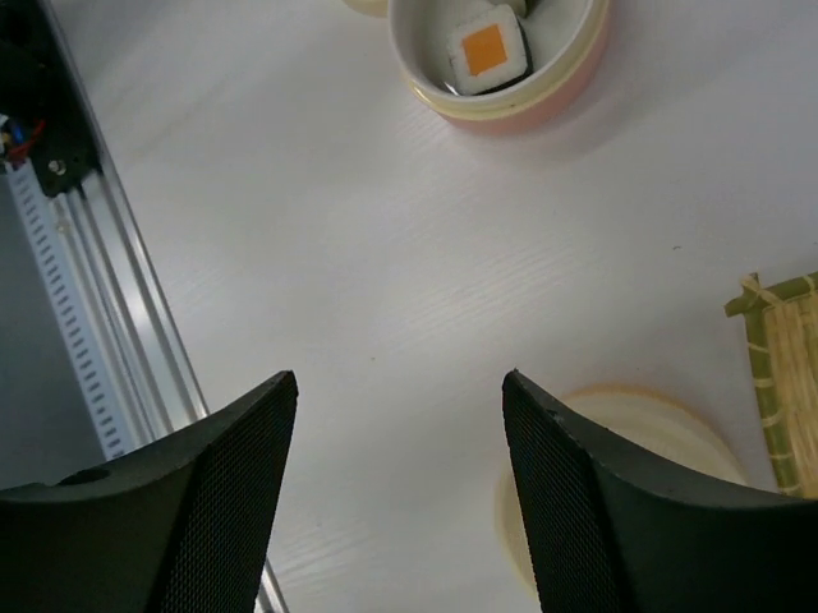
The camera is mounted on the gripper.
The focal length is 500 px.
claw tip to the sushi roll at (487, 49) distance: 20.6 centimeters.
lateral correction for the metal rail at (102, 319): Left.
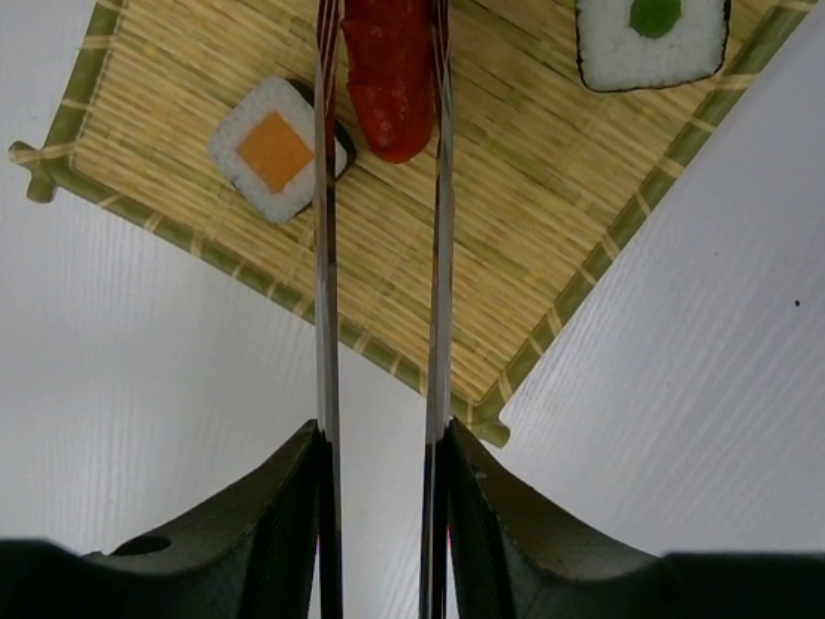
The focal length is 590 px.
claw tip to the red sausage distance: 11.0 centimeters.
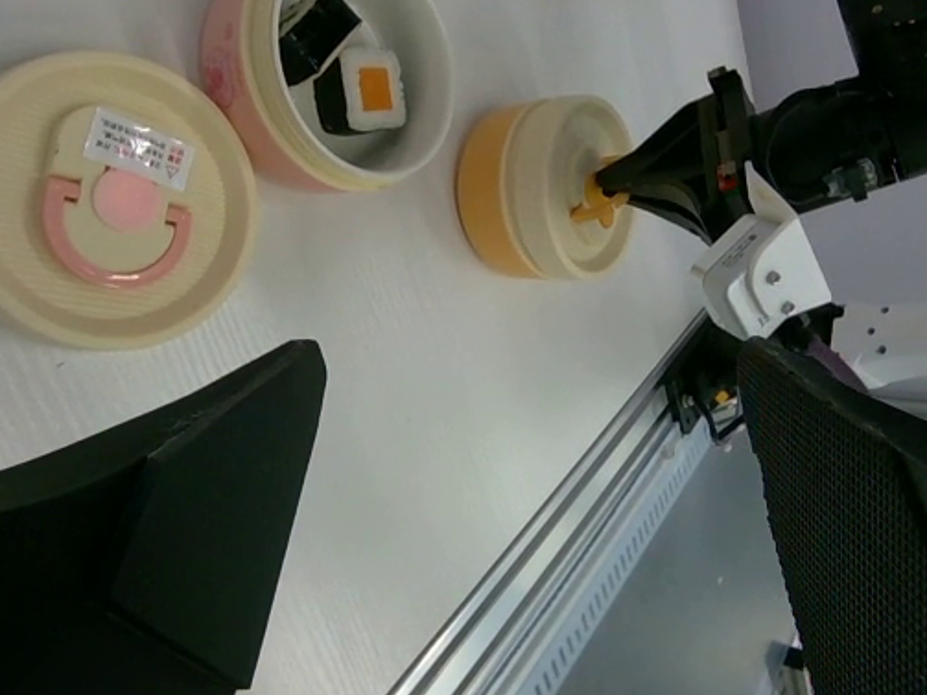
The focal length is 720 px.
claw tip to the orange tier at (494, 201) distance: 28.6 centimeters.
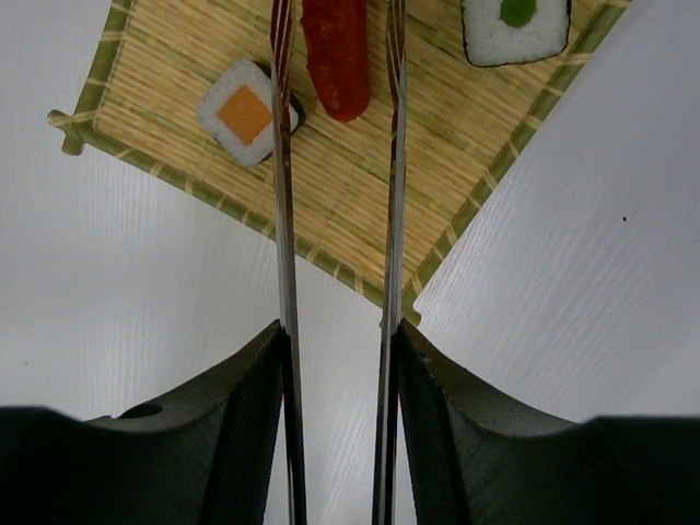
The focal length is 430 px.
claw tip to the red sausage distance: 11.9 centimeters.
